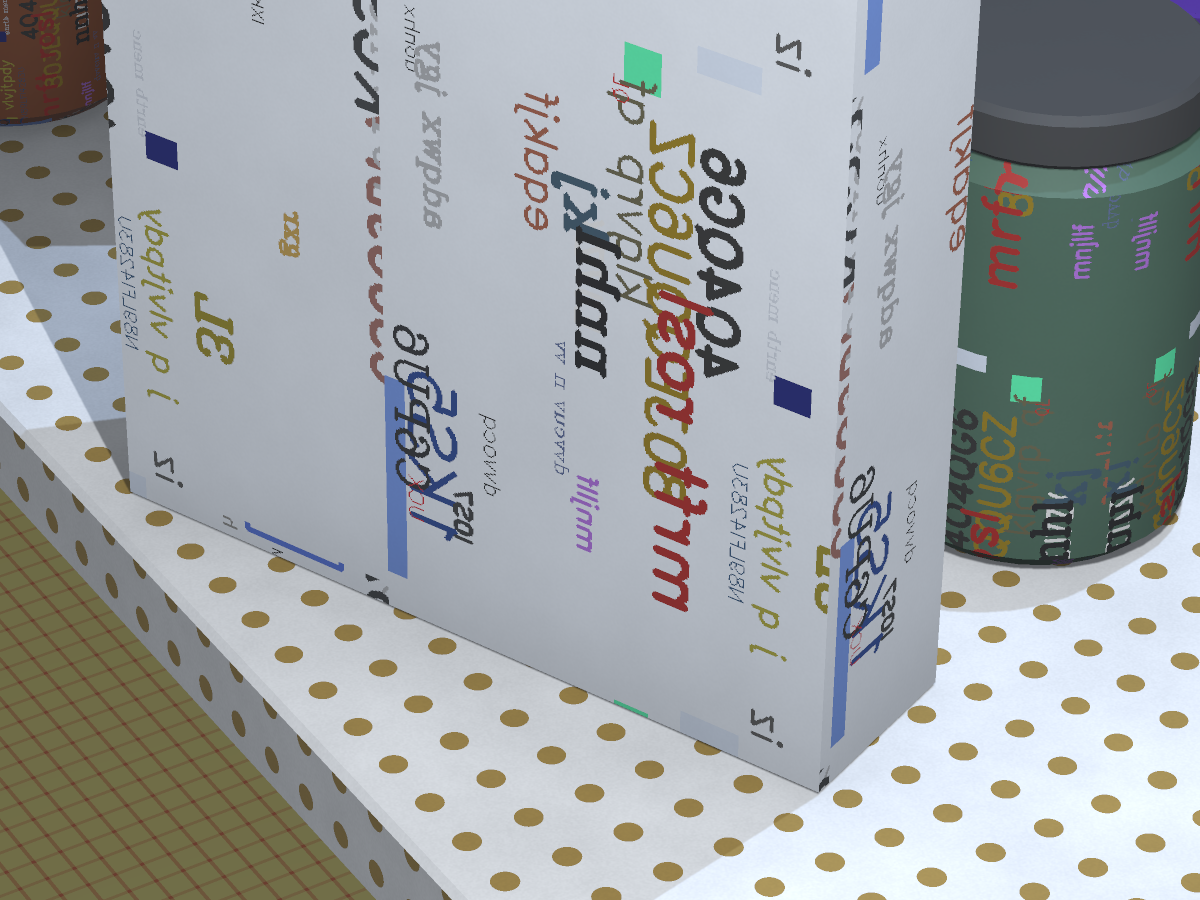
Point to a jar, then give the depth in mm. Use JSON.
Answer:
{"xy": [1077, 280], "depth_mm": 1117}

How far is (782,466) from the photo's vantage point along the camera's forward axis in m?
1.050

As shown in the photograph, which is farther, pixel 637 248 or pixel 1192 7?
pixel 1192 7

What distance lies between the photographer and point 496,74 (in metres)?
1.045

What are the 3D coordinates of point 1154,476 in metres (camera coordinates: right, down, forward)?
(0.142, 0.007, 1.165)

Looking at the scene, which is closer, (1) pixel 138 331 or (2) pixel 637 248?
(2) pixel 637 248

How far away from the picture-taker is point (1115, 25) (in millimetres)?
1133

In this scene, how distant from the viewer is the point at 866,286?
1.023 meters

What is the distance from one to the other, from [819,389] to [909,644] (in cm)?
10.3

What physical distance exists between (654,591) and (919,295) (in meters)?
0.104

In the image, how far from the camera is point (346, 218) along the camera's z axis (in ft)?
3.599

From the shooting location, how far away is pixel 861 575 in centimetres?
107.3

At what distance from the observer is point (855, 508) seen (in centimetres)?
105.8

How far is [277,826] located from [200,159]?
3.394 feet

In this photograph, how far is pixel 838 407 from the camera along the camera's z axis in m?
1.032

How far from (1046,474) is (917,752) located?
86 mm

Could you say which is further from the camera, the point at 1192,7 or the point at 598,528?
the point at 1192,7

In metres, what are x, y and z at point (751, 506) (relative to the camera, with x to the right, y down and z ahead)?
(0.035, 0.013, 1.062)
